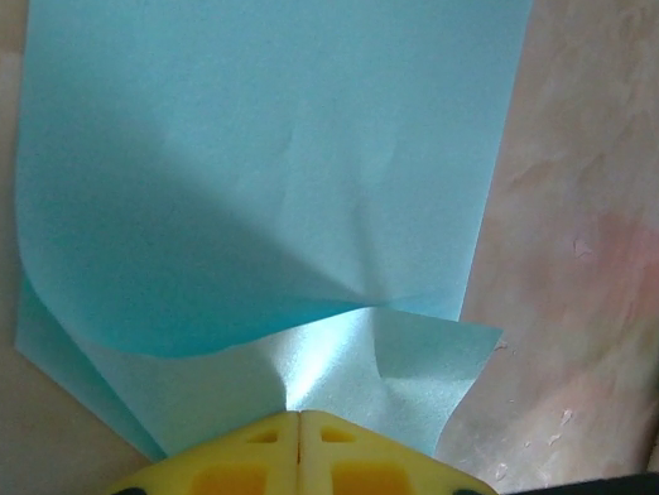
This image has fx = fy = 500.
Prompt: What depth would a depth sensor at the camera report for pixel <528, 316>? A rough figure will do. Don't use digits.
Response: Fifteen centimetres

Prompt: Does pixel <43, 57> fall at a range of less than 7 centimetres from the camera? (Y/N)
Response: Y

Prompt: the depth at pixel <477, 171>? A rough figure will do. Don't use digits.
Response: Twelve centimetres

